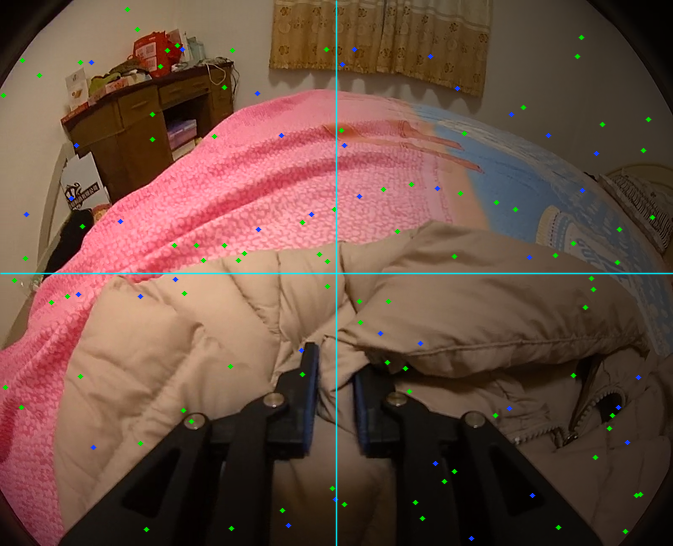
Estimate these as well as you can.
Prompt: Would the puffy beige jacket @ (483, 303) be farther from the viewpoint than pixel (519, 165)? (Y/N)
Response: N.

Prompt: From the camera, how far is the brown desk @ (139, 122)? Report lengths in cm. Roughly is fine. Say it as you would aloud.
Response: Seventy-eight centimetres.

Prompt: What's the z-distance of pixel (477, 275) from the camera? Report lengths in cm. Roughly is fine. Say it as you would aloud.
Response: Nine centimetres.

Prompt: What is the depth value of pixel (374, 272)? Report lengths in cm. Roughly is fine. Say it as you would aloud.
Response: Thirteen centimetres.

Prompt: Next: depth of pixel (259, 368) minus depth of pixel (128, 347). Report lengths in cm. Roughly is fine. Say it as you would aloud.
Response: Three centimetres.

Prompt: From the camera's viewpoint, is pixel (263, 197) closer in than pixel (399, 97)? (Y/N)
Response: Y.

